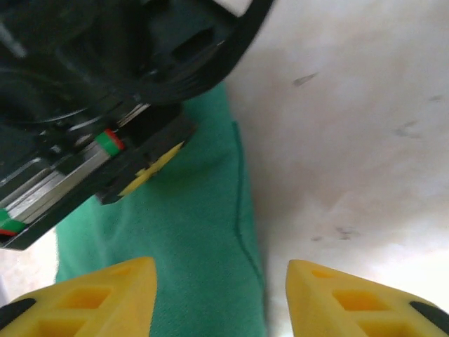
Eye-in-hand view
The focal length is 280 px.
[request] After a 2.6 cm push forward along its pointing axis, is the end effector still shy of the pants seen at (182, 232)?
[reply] Yep.
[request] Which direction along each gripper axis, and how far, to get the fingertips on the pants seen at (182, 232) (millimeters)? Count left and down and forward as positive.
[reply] +22, +25, +53
